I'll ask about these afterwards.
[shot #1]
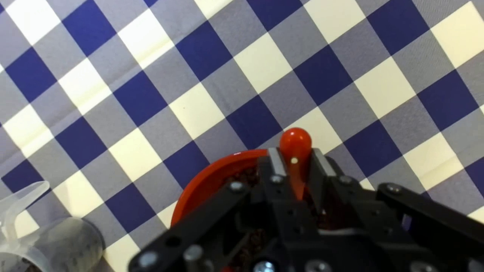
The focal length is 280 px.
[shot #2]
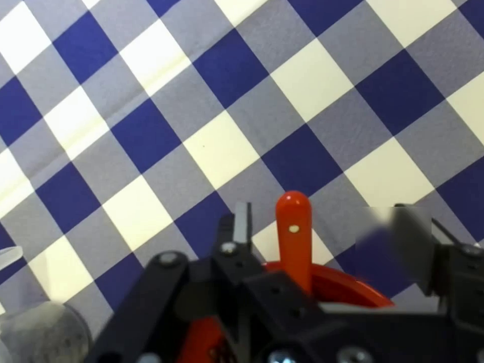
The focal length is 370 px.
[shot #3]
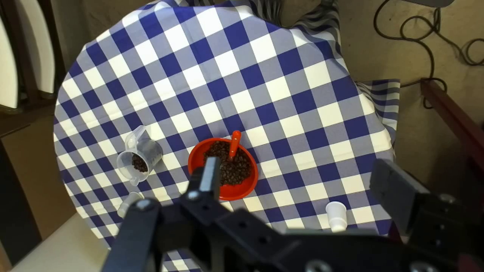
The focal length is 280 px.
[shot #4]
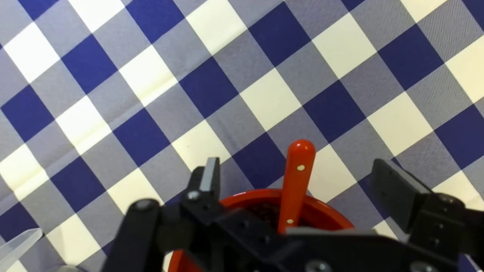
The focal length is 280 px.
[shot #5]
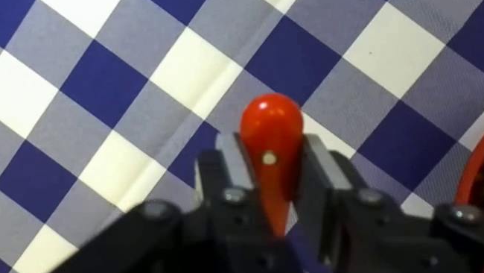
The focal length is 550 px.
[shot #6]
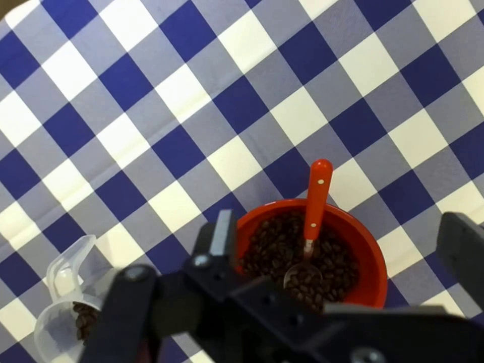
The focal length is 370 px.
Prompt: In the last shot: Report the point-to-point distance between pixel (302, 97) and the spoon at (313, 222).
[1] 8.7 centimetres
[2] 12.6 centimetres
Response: 2

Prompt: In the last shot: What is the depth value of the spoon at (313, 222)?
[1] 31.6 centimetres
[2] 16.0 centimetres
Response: 1

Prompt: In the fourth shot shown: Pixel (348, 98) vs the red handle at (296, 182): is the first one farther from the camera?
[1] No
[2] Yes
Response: 2

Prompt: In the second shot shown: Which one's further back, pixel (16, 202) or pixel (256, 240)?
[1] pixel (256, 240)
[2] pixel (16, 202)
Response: 2

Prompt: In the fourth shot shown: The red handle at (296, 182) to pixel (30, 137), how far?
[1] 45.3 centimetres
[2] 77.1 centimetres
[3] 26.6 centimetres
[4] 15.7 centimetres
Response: 3

